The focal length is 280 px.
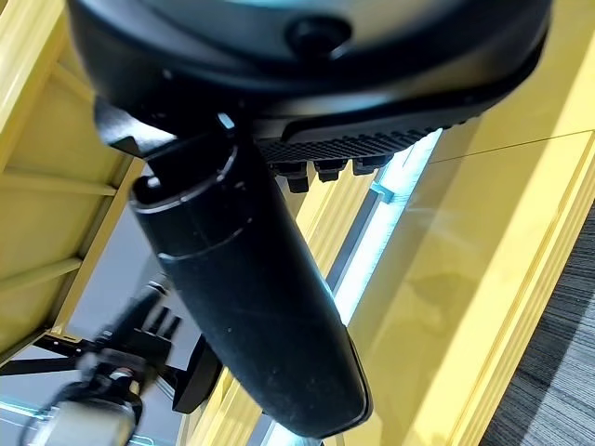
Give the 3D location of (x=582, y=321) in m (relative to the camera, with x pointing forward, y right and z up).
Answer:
(0.502, 0.517, -0.162)

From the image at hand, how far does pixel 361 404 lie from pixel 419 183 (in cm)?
84.8

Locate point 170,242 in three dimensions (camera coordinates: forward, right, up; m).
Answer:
(0.067, -0.030, -0.002)

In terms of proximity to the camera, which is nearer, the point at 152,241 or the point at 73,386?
the point at 152,241

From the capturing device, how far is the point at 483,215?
1.972ft

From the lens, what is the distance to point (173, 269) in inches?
2.86

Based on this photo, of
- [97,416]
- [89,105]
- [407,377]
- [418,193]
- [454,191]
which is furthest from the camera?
[418,193]

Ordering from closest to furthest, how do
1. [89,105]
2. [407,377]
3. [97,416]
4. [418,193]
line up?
[97,416], [89,105], [407,377], [418,193]

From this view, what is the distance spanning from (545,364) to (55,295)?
1095 mm

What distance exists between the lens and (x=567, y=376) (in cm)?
49.1

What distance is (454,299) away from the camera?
1.902 feet

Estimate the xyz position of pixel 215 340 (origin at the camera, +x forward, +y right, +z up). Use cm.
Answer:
(8.0, -2.3, -3.1)

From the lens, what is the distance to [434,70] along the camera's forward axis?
0.177 feet

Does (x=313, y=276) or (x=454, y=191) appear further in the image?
(x=454, y=191)

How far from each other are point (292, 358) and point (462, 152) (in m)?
0.83

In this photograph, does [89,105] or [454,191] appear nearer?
[89,105]

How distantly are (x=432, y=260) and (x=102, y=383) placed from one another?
0.66 m

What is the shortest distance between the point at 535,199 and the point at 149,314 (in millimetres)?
662

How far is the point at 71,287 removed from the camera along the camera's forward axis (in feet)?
2.40

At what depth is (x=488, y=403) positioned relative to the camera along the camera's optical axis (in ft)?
1.52

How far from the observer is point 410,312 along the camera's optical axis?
669 millimetres

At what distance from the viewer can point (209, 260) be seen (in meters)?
0.07

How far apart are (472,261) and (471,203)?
0.14 meters
